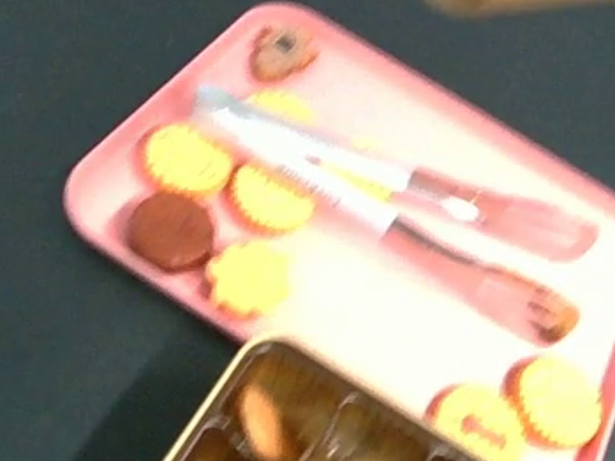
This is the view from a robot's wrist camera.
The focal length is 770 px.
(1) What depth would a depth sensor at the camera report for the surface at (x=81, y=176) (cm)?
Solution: 40 centimetres
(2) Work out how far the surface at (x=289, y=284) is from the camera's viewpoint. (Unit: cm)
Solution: 39 centimetres
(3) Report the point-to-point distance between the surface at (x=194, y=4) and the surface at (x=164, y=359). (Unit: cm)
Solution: 25 centimetres
